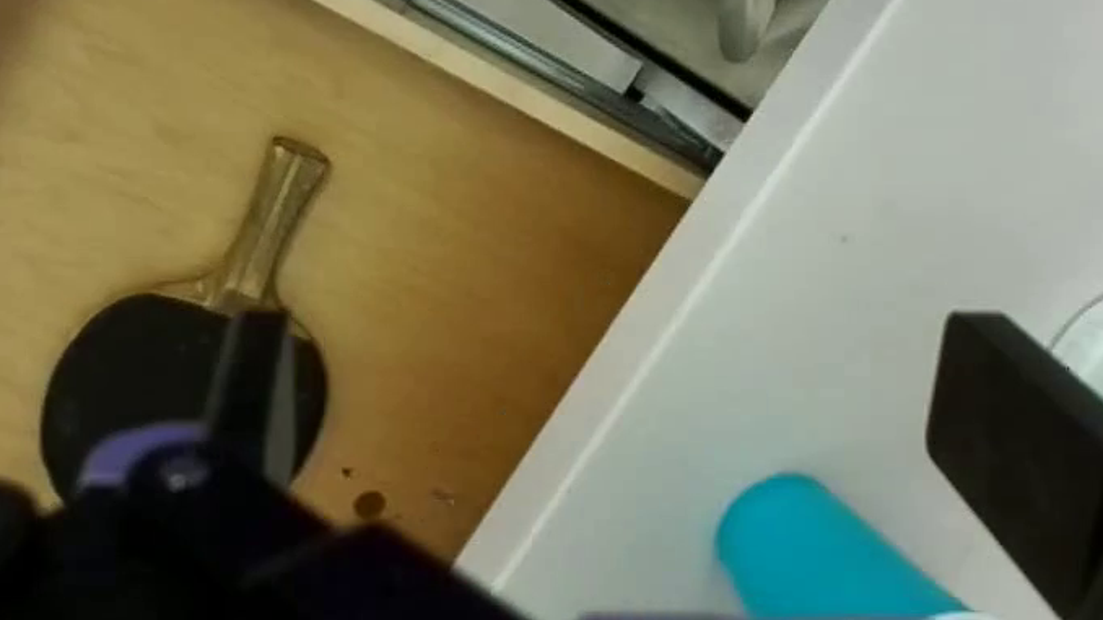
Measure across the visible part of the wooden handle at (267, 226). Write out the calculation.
Actual span ≈ 9.8 cm
Edges: (235, 310), (300, 142)
Span in the image = √((300 − 235)² + (310 − 142)²) = 180 px
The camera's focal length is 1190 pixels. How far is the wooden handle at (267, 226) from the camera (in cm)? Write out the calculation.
Depth = focal length × actual span ÷ span in the image = 1190 × 9.8 ÷ 180 = 64.8 cm
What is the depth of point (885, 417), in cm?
56.9
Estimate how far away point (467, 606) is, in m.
0.090
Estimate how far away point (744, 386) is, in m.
0.543
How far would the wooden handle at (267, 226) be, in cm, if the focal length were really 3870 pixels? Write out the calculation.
Depth = focal length × actual span ÷ span in the image = 3870 × 9.8 ÷ 180 = 210.7 cm
